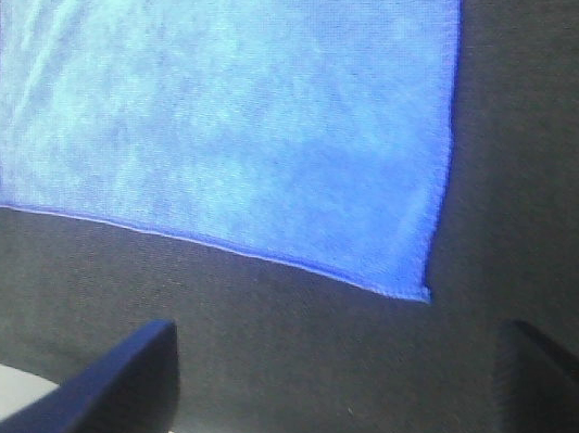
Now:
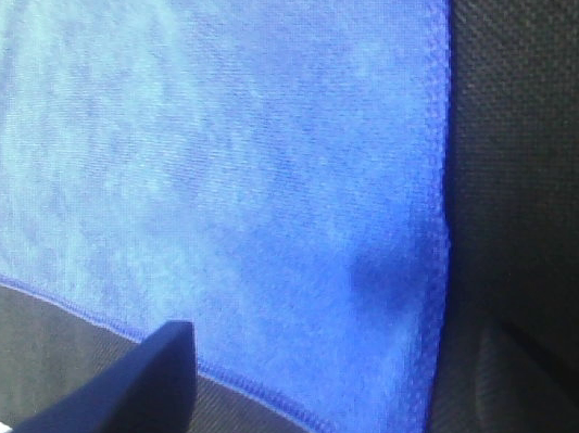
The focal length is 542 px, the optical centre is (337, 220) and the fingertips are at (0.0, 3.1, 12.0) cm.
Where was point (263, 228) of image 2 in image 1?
[318, 139]
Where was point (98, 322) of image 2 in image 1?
[146, 230]
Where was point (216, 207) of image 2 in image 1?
[279, 127]
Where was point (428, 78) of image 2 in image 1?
[444, 41]
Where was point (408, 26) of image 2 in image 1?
[433, 9]
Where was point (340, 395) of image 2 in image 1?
[364, 253]
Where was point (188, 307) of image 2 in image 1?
[239, 208]
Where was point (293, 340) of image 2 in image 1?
[331, 221]
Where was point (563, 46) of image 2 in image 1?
[524, 25]
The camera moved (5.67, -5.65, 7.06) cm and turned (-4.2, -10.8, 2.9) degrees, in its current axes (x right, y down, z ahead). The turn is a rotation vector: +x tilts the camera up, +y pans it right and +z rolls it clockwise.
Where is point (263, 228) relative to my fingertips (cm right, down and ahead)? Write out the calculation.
Match in image 1: (318, 139)
Lens distortion: small
Corrected for the turn = (318, 139) rotated by (4.2, 10.8, -2.9) degrees = (416, 95)
Disparity in x = 416 − 263 = 153 px
Pixels from centre = 416 − 337 = 79 px
Depth = (focal length × move right − pixels from centre × move ahead) ÷ disparity = (542 × 5.67 − 79 × 7.06) ÷ 153 = (3073.14 − 557.74) ÷ 153 = 2515.4 ÷ 153 = 16.4 cm
Right of the camera = (x − centre x) × depth ÷ focal length = (263 − 337) × 16.4 ÷ 542 = -2.2 cm
Down from the camera = (y − centre y) × depth ÷ focal length = (228 − 220) × 16.4 ÷ 542 = 0.2 cm
From the fingertips = (right, down, depth) − fingertips = (-2.2, 0.2, 16.4) − (0.0, 3.1, 12.0) = (-2.2, -2.9, 4.4) cm
Between the fingers? no
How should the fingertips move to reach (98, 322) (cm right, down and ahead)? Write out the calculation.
Match in image 1: (146, 230)
Lens distortion: small
Corrected for the turn = (146, 230) rotated by (4.2, 10.8, -2.9) degrees = (255, 197)
Disparity in x = 255 − 98 = 157 px
Pixels from centre = 255 − 337 = -82 px
Depth = (focal length × move right − pixels from centre × move ahead) ÷ disparity = (542 × 5.67 − (-82) × 7.06) ÷ 157 = (3073.14 − (-578.92)) ÷ 157 = 3652.06 ÷ 157 = 23.3 cm
Right of the camera = (x − centre x) × depth ÷ focal length = (98 − 337) × 23.3 ÷ 542 = -10.3 cm
Down from the camera = (y − centre y) × depth ÷ focal length = (322 − 220) × 23.3 ÷ 542 = 4.4 cm
From the fingertips = (right, down, depth) − fingertips = (-10.3, 4.4, 23.3) − (0.0, 3.1, 12.0) = (-10.3, 1.3, 11.3) cm
Between the fingers? no
